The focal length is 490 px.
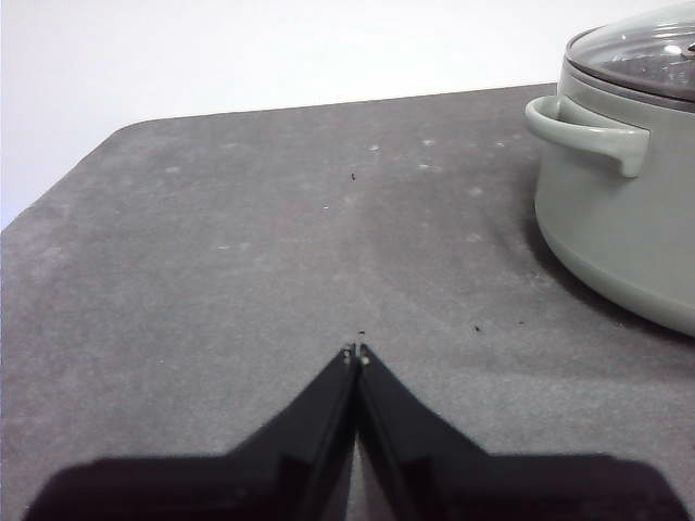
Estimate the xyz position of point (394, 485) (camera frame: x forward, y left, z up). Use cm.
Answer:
(7.8, -0.6, -3.5)

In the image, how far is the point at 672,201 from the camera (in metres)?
0.241

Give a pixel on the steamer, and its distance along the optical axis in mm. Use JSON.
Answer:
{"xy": [619, 217], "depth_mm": 269}

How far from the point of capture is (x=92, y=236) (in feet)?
1.486

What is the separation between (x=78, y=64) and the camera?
0.694 metres

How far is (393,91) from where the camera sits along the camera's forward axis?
753mm

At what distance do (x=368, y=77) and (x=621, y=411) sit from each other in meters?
0.613

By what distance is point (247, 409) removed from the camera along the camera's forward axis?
270 millimetres

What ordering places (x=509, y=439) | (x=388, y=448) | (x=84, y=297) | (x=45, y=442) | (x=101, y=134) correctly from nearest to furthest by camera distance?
(x=388, y=448) < (x=509, y=439) < (x=45, y=442) < (x=84, y=297) < (x=101, y=134)

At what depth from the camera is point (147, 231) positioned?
452 mm

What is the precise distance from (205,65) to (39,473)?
1.983 ft

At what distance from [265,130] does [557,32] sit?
1.482ft

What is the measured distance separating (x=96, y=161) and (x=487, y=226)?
19.44 inches

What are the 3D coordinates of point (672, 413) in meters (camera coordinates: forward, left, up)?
(0.245, -0.157, -0.075)

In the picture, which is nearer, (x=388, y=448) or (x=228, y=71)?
(x=388, y=448)

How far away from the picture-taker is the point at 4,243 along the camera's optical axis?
1.492ft

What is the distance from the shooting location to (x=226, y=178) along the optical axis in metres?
0.540

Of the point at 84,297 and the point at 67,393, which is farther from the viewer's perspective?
the point at 84,297
